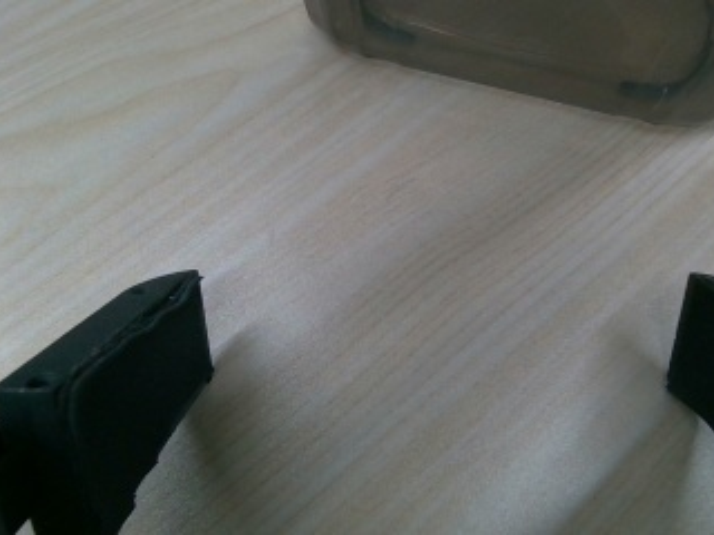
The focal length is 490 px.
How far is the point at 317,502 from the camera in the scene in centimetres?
9.2

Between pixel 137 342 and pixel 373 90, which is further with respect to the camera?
pixel 373 90

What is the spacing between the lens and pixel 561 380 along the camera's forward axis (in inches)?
3.87

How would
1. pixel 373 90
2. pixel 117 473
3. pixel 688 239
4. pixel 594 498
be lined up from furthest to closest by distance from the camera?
pixel 373 90
pixel 688 239
pixel 594 498
pixel 117 473

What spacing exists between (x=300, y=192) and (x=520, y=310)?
60 millimetres

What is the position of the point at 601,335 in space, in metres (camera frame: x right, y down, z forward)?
(0.054, 0.015, 0.102)

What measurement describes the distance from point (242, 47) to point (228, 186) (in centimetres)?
4.8

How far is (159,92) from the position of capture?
138 mm

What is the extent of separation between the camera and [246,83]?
13.8 centimetres

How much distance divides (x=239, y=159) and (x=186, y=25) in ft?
0.179

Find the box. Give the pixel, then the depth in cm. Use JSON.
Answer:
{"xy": [592, 56], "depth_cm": 13.3}

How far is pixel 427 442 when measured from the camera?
0.312ft

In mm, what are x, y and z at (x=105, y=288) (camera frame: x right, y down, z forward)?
(-56, 5, 113)

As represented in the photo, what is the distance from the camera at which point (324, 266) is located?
113 mm

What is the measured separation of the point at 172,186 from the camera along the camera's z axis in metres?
0.124

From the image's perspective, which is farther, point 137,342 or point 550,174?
point 550,174

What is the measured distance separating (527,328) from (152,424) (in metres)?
0.074

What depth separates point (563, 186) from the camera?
118 millimetres
